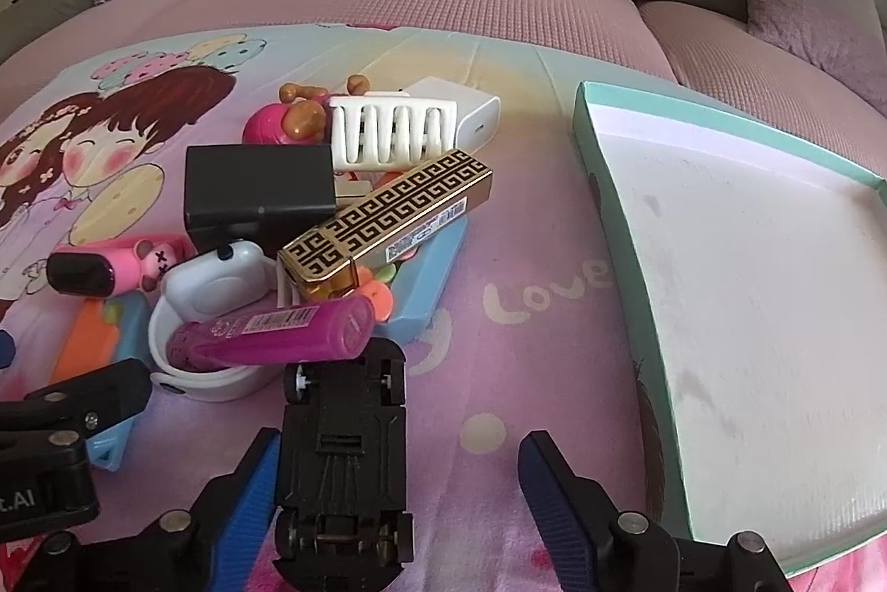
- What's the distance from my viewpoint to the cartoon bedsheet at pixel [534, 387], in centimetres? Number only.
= 13.7
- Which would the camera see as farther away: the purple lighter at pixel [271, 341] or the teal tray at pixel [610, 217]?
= teal tray
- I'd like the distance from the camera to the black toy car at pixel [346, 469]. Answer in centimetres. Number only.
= 10.3
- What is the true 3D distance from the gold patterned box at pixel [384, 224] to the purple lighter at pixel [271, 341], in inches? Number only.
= 2.0
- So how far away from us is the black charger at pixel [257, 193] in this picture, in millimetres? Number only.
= 128
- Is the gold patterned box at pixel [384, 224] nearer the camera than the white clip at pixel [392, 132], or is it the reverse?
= gold patterned box
